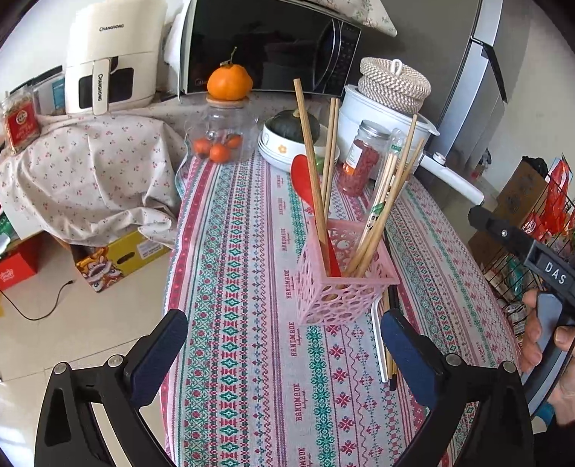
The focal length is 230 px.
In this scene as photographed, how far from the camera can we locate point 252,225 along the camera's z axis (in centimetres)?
33.2

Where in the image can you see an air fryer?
(112, 55)

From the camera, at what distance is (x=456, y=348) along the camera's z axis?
9.63 inches

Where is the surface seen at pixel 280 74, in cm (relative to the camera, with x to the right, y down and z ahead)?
(-1.7, -38.9, 46.8)

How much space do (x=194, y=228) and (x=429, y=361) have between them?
307mm

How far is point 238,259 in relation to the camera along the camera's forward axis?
29.2 centimetres

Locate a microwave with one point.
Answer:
[270,43]

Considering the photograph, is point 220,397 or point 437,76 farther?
point 437,76

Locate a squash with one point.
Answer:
(288,125)

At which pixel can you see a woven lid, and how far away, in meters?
(383, 71), 0.328 meters

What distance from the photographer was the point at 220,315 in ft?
0.765

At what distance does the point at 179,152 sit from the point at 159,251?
28.7 cm

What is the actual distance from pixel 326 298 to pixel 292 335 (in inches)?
2.62

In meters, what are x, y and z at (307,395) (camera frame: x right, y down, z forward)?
(0.020, 0.161, 0.188)

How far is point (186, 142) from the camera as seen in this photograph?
16.86 inches

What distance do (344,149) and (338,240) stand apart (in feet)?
1.018

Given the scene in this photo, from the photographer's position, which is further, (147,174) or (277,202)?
(147,174)

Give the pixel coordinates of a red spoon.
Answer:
(304, 179)

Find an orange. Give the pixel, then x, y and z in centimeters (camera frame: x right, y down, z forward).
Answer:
(230, 83), at (-9.6, -25.4, 32.3)

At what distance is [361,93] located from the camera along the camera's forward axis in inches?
16.30

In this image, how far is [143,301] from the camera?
0.505 m

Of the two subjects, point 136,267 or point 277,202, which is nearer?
point 277,202

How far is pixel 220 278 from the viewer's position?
0.264 metres
